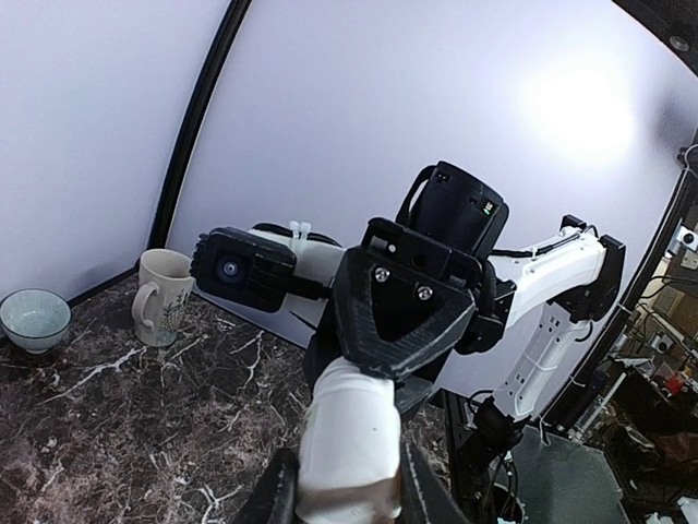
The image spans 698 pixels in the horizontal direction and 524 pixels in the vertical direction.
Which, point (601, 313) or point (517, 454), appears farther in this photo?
point (517, 454)

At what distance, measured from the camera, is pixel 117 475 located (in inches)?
12.87

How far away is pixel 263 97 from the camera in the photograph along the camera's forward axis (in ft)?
2.243

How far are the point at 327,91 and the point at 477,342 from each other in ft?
1.815

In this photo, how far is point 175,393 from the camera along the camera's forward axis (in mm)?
485

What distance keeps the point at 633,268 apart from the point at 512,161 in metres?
0.372

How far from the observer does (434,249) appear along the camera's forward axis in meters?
0.186

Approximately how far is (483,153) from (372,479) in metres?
0.675

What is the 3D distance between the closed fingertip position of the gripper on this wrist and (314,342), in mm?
93

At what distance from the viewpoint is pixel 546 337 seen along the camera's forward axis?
0.465m

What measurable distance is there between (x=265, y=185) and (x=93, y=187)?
1.105 ft

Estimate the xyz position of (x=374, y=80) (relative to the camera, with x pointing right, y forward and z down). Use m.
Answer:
(0.065, 0.634, -0.338)

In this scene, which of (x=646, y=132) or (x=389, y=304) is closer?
(x=389, y=304)

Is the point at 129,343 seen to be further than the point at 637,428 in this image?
No

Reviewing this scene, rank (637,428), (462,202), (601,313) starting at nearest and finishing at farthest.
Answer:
(462,202), (601,313), (637,428)

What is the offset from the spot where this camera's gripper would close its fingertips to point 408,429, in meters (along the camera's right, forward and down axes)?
(0.122, 0.533, 0.246)

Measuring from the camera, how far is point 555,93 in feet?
1.901

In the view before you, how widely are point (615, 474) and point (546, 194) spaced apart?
746 mm

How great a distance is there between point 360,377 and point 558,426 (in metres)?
0.933

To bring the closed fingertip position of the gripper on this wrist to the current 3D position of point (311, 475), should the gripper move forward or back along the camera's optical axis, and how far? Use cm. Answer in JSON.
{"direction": "back", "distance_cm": 1.8}

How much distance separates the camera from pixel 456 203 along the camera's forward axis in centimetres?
24.0

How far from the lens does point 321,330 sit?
0.191 meters

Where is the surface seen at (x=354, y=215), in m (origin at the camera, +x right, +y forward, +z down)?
(0.029, 0.716, -0.092)

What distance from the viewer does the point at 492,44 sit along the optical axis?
573 mm

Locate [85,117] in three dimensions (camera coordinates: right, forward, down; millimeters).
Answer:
(-372, 432, -214)

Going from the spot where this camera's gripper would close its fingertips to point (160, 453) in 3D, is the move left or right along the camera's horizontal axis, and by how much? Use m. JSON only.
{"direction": "left", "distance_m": 0.223}

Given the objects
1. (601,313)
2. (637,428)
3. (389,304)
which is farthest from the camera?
(637,428)
